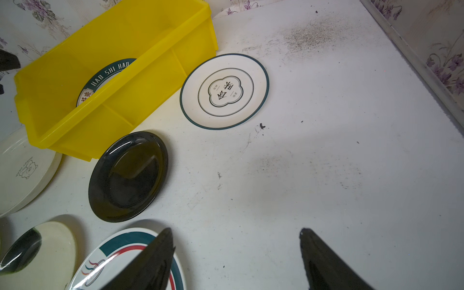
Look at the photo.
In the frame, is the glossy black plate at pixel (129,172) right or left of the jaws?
Left

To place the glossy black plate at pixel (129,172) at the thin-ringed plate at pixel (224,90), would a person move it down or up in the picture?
Up

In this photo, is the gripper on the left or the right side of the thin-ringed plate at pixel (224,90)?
Right

